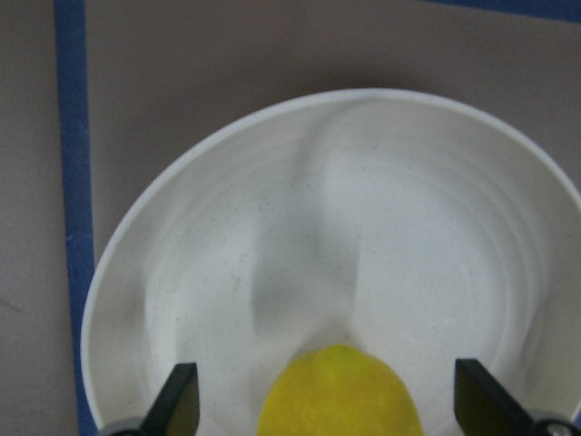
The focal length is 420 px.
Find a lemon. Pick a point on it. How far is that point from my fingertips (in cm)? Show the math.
Where the fingertips would meet: pixel (323, 370), depth ≈ 16.0 cm
Lemon: pixel (338, 391), depth ≈ 13.8 cm
Ahead = object depth - fingertip depth = 13.8 - 16.0 = -2.2 cm
Right of the fingertips ≈ 0.3 cm
Down from the fingertips ≈ -0.1 cm
Distance = sqrt(ahead^2 + right^2 + down^2) = sqrt((-2.2)^2 + 0.3^2 + (-0.1)^2) = 2.2 cm
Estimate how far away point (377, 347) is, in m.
0.184
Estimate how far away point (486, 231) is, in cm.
17.0
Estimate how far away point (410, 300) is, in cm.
17.9
